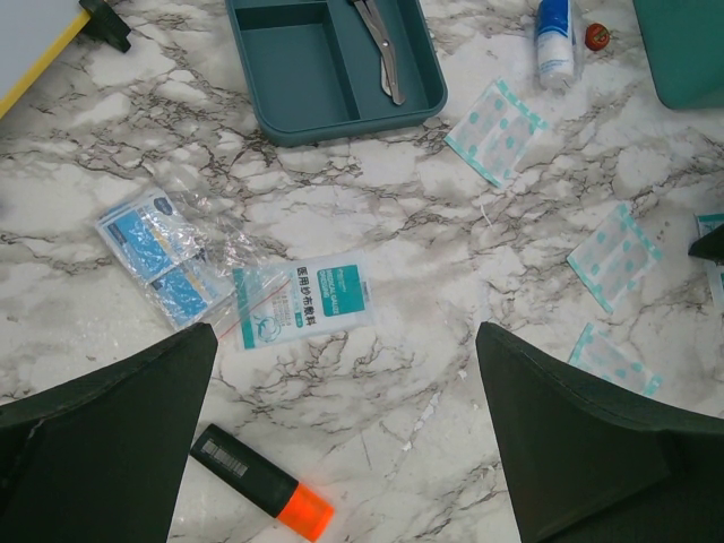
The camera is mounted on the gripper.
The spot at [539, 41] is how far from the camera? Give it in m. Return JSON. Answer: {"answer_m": 0.413}
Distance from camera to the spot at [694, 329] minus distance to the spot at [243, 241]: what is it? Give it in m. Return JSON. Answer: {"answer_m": 0.093}
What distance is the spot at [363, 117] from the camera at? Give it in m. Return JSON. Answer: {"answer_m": 0.367}
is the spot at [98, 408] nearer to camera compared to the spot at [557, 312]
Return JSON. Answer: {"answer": true}
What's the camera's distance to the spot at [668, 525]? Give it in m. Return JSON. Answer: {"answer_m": 0.061}
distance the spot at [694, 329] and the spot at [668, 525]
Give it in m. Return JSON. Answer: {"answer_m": 0.454}
